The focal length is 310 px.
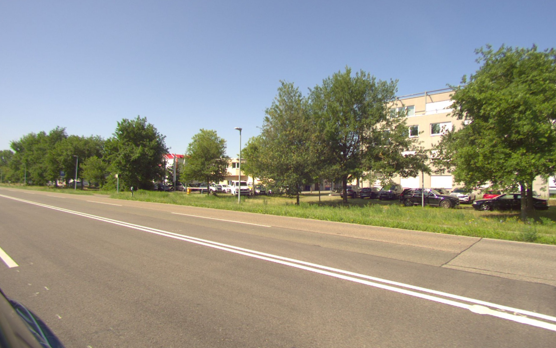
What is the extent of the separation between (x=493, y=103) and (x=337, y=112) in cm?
1298

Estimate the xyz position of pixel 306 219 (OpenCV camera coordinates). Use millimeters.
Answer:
(1179, 1837, 12867)

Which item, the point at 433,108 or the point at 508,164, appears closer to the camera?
the point at 508,164

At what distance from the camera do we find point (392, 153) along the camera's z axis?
26.3 m

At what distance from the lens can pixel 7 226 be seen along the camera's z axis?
10074 millimetres

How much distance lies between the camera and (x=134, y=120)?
144 feet

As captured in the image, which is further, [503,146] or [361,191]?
[361,191]

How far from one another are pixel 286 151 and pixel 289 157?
1282 mm

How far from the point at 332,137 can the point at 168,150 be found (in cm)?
2888

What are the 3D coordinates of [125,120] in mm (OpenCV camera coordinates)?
(-21549, -7439, 43586)

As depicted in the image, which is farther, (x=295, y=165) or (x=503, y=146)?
(x=295, y=165)

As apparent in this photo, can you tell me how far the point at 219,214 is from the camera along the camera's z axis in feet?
46.2

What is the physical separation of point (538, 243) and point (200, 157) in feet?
95.4

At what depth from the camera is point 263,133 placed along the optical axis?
89.3 feet

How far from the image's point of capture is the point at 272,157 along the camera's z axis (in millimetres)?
22745

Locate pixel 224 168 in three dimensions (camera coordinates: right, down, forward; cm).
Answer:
(-570, -58, 3300)

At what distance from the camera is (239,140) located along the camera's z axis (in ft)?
71.7

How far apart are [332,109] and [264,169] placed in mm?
7633

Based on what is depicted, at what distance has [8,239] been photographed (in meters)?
7.78

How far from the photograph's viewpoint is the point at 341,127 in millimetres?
29052

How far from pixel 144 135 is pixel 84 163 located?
923 inches

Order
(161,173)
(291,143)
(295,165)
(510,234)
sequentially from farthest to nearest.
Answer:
(161,173) > (291,143) > (295,165) > (510,234)

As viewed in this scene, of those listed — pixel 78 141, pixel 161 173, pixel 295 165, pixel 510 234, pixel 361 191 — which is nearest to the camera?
pixel 510 234
